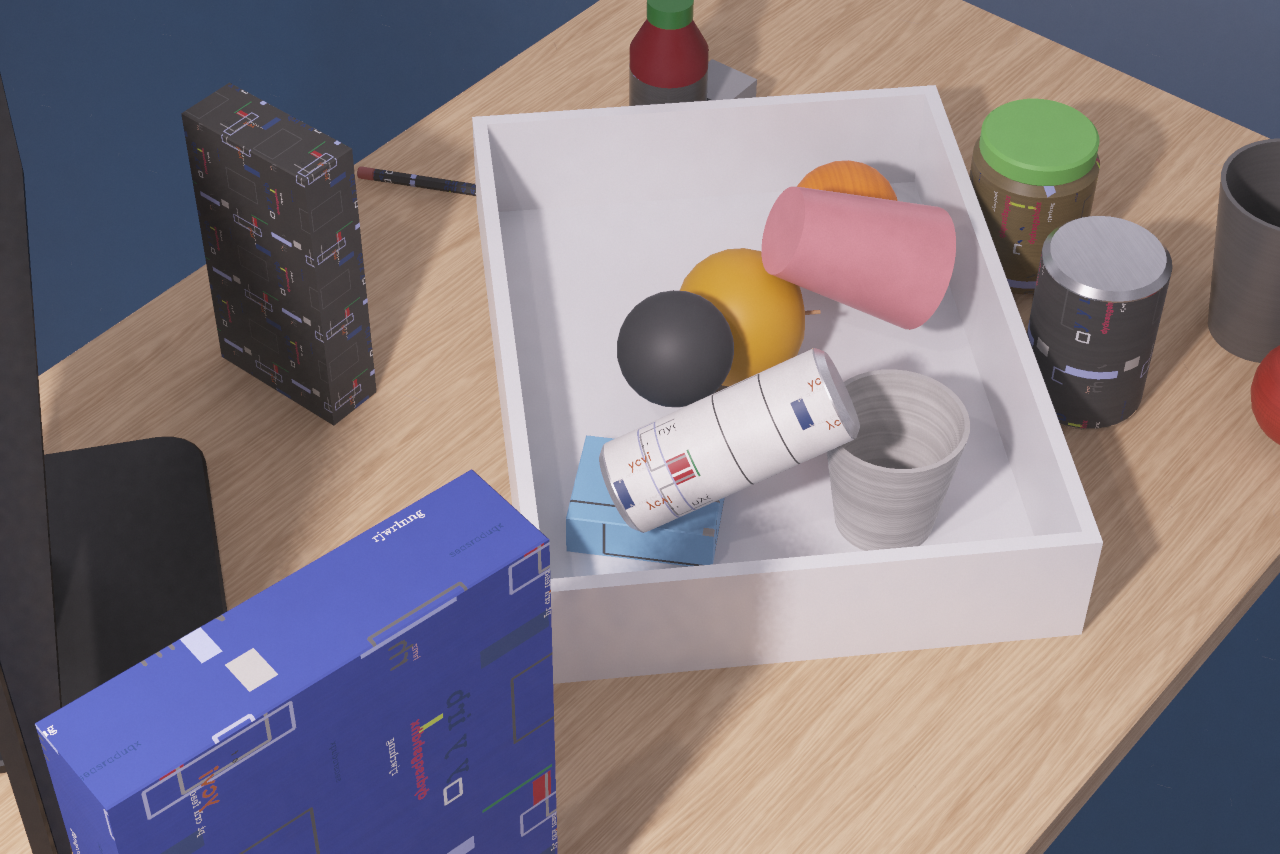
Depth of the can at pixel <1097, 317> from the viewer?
approximately 1.27 m
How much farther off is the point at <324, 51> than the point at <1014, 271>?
approximately 1.72 m
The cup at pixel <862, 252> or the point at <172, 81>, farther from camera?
the point at <172, 81>
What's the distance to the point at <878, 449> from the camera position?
approximately 1.28 m
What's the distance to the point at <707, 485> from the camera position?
approximately 1.19 m
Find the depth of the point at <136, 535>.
approximately 1.26 m
